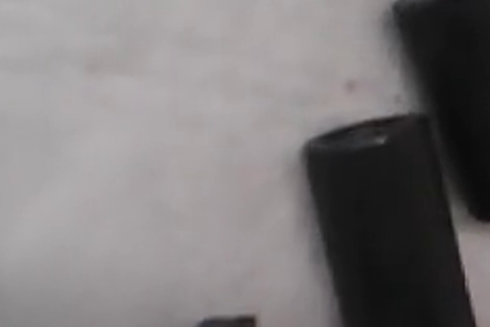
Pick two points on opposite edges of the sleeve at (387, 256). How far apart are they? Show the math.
Physical size ≈ 1.8 cm
Edges: (329, 269), (458, 242)
Apparent size = √((458 - 329)² + (269 - 242)²) = 132 px
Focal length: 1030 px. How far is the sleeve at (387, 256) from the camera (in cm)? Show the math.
Depth = focal length × physical size / apparent size = 1030 × 1.8 / 132 = 14.0 cm
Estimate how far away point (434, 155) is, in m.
0.14
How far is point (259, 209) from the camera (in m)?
0.14
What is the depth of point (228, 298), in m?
0.14
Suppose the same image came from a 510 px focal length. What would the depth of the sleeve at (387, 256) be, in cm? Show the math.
Depth = focal length × physical size / apparent size = 510 × 1.8 / 132 = 7.0 cm
